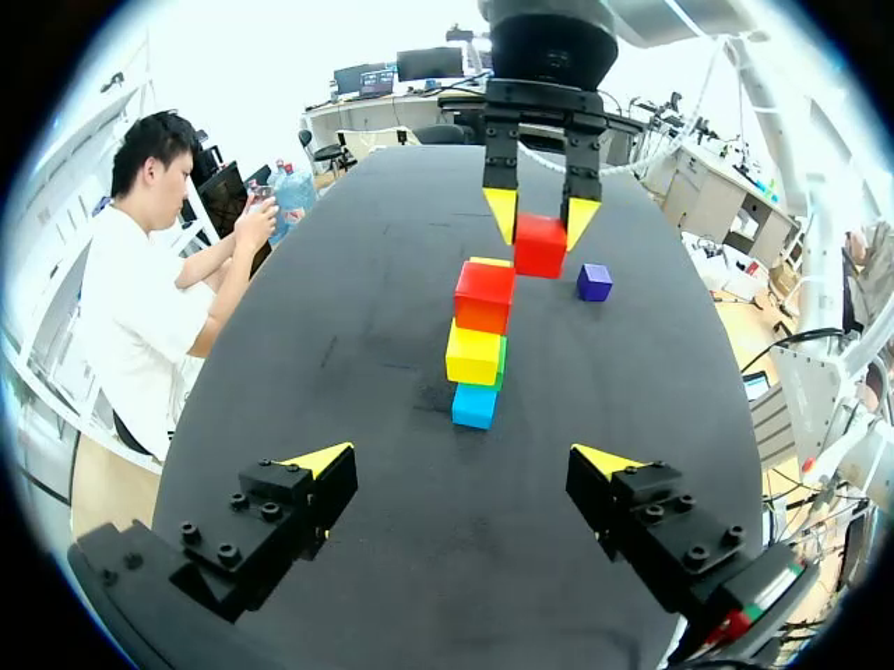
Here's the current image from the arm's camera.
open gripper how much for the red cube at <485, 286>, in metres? 0.031 m
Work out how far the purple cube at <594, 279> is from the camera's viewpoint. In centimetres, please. 29.0 cm
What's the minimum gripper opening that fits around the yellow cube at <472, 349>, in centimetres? 3.0 cm
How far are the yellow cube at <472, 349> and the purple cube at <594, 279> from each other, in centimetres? 19.5 cm
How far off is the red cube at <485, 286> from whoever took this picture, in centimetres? 16.1 cm
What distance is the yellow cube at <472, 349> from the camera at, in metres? 0.171 m
